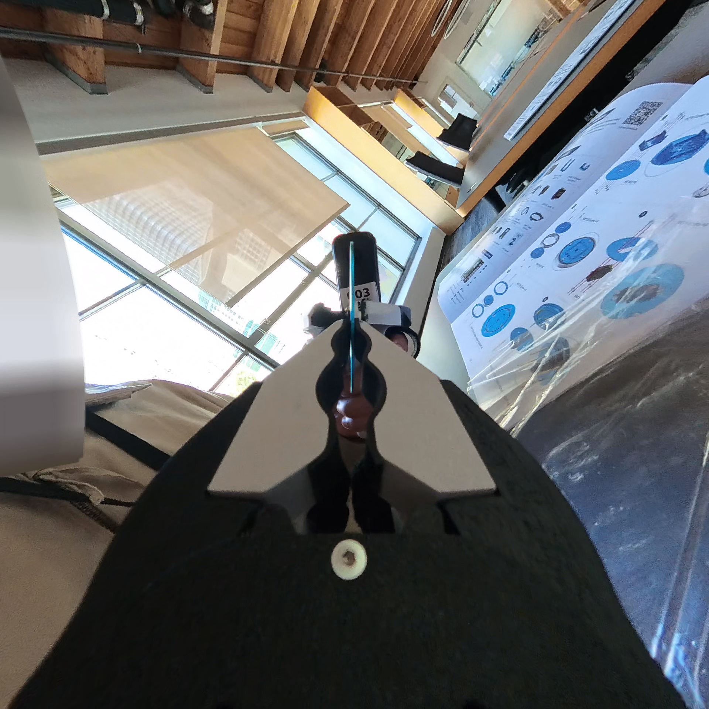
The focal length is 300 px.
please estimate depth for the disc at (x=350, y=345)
0.13 m.
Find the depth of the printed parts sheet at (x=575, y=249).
0.26 m.
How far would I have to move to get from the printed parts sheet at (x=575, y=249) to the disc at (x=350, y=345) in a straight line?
0.24 m.
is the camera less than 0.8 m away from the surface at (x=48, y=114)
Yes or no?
No.
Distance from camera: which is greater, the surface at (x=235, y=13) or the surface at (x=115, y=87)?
The surface at (x=235, y=13).
